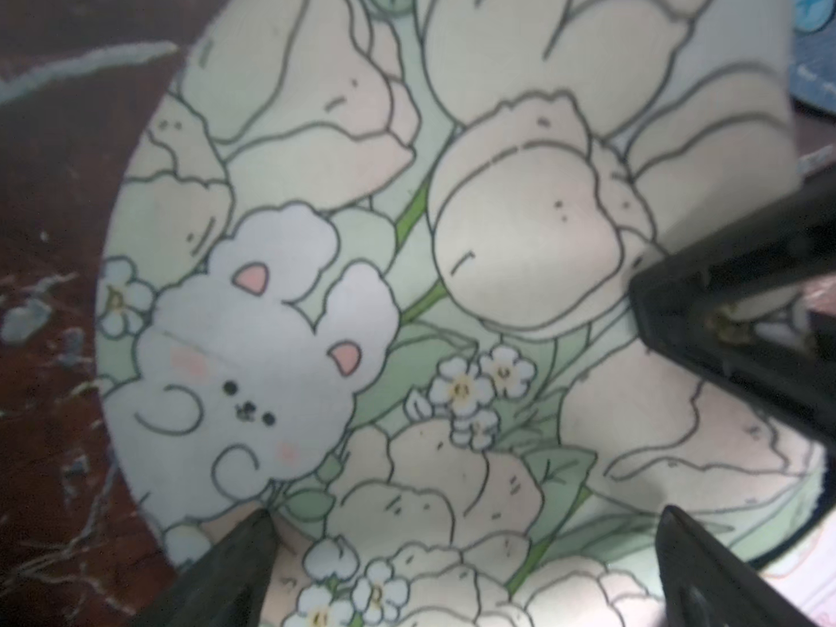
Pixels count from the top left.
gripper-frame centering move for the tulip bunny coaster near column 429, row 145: 0.01 m left, 0.08 m up.
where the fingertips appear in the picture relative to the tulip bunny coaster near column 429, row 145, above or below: Below.
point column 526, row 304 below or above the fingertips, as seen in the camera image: Above.
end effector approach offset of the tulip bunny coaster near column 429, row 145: 0.03 m.
